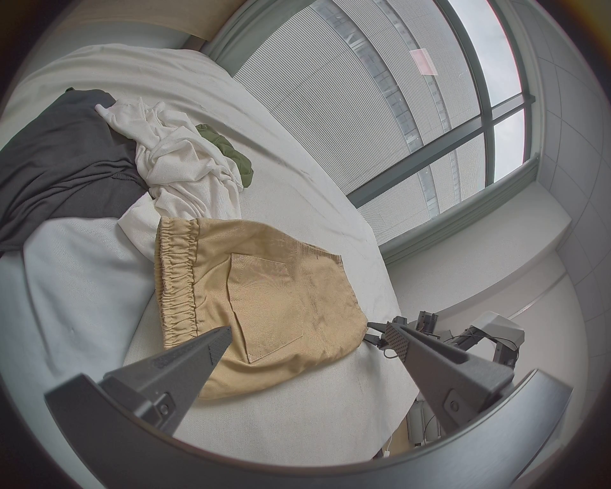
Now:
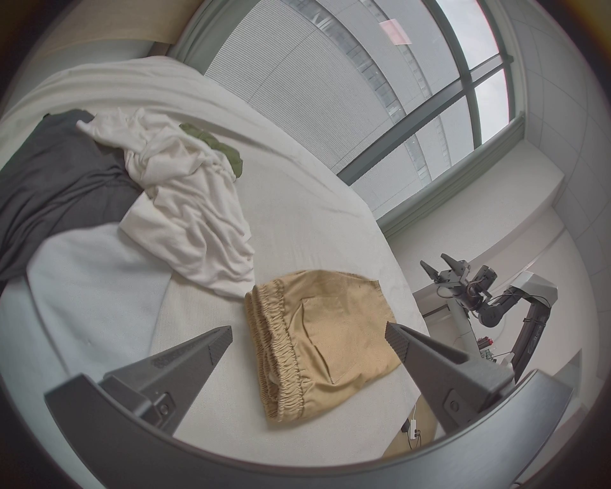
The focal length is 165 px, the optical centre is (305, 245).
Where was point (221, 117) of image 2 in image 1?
[240, 123]
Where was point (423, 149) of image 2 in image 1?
[435, 180]
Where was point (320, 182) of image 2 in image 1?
[328, 201]
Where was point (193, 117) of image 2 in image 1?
[213, 119]
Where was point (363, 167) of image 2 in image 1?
[374, 192]
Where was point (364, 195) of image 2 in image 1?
[371, 219]
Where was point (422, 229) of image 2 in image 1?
[424, 260]
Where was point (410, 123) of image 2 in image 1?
[427, 154]
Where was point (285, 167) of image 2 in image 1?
[296, 182]
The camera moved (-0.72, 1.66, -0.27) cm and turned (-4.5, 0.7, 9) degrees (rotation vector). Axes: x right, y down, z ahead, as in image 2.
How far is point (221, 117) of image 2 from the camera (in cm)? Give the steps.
Same point in image 1: (240, 123)
Lens distortion: too large to triangulate
Depth ≈ 40.0 cm
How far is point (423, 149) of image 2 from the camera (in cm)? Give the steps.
Same point in image 1: (435, 180)
Lens distortion: too large to triangulate
Depth ≈ 123.1 cm
